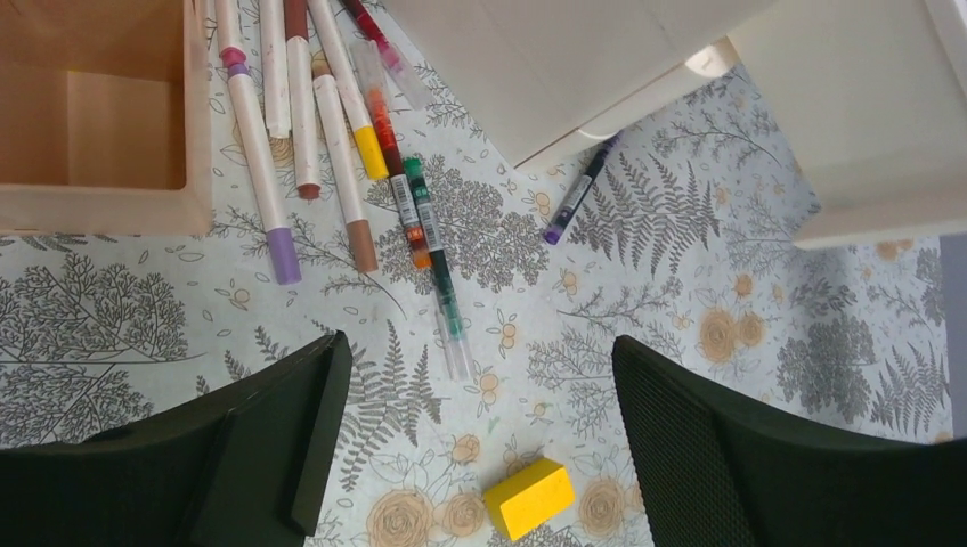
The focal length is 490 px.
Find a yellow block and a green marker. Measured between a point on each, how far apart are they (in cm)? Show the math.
Yellow block: at (531, 496), depth ≈ 29.7 cm
Green marker: at (448, 313), depth ≈ 30.1 cm
Difference in the image plane ≈ 12.2 cm
Depth difference = 30.1 - 29.7 = 0.4 cm
Distance = √(difference in the image plane² + depth difference²) = √(12.2² + 0.4²) = 12.2 cm
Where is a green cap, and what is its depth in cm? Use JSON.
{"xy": [411, 164], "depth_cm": 30.3}
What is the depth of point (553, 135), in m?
0.288
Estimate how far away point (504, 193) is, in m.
0.336
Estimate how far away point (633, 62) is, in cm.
21.9
